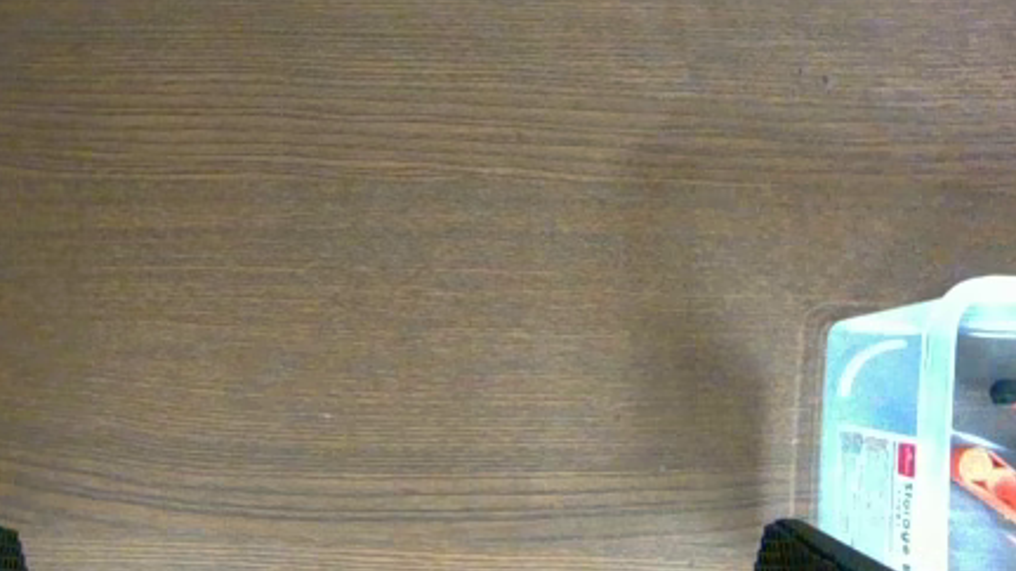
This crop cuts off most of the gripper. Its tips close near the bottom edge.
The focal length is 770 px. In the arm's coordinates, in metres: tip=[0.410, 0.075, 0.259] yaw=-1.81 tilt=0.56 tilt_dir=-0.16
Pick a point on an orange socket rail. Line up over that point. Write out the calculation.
Orange socket rail: pixel (984, 473)
Going straight down, the gripper lands at: (422, 424)
Error right in the picture ~ 0.245 m
Error up in the picture ~ -0.018 m
Picture right, in the arm's axes = (cos(yaw), sin(yaw)) = (cos(-1.81), sin(-1.81)) = (-0.237, -0.972)
Picture up, in the arm's axes = (-sin(yaw), cos(yaw)) = (0.972, -0.237)
Move = error right * picture right + error up * picture up = 0.245 * (-0.237, -0.972) + (-0.018) * (0.972, -0.237) = (-0.076, -0.234) m
Target = tip + move = (0.410, 0.075) + (-0.076, -0.234) = (0.334, -0.159) m
Length of the move = sqrt((-0.076)**2 + (-0.234)**2) = 0.246 m
Lined up before the move (within 0.02 m)? 0.246 >= 0.02, so no
